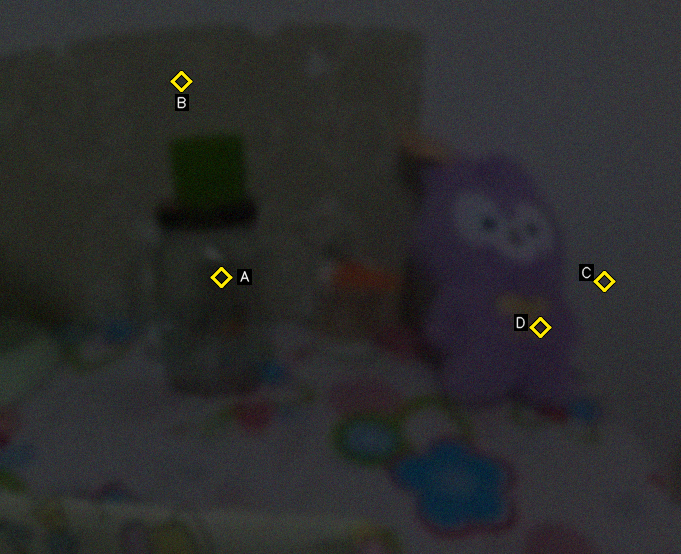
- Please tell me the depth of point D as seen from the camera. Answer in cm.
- About 39.9 cm
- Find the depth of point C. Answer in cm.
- About 55.4 cm
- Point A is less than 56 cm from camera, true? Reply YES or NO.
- YES
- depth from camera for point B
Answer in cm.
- About 45.1 cm
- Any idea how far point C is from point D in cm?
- About 21.2 cm
